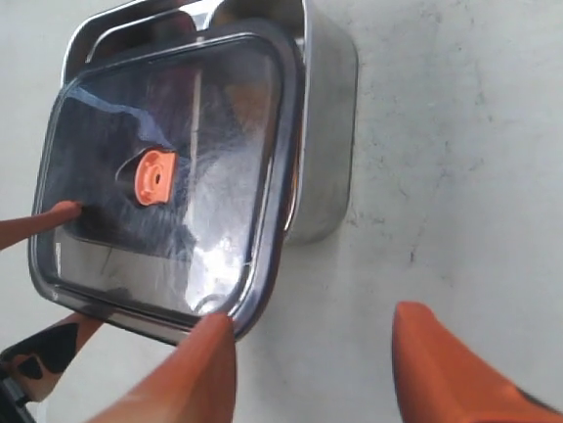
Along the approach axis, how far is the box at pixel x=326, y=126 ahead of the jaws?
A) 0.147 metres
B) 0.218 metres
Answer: A
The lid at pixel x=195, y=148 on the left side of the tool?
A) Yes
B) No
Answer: A
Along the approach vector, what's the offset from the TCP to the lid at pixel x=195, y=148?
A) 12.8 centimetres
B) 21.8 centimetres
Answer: A
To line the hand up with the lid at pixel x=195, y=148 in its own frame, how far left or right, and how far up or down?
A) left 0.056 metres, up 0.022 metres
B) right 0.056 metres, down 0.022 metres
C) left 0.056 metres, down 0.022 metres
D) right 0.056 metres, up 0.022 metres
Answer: A
